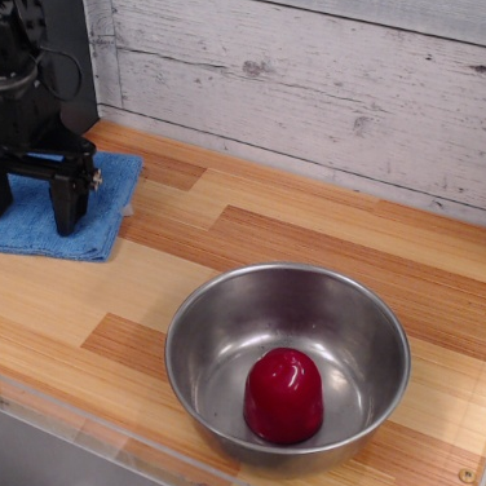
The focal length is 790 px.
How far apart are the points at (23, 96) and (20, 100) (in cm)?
0.5
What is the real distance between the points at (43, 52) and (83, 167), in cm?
7.1
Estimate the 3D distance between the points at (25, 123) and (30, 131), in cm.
0.8
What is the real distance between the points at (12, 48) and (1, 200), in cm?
13.3
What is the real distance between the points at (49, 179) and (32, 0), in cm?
10.8
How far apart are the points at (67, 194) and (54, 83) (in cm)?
6.9
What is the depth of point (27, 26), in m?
0.421
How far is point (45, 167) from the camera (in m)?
0.487
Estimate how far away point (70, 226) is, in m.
0.505
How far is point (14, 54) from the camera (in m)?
0.429
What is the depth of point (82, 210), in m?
0.522
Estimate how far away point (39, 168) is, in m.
0.488
